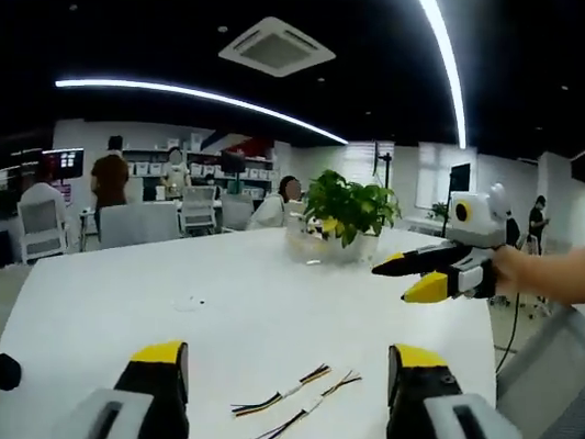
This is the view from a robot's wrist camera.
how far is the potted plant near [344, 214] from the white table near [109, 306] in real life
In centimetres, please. Estimated: 74.9cm.
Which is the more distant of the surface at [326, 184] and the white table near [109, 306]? That would be the surface at [326, 184].
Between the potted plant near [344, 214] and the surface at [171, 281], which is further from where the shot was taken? The potted plant near [344, 214] is deeper.
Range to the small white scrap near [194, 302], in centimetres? About 46.0cm from the camera.
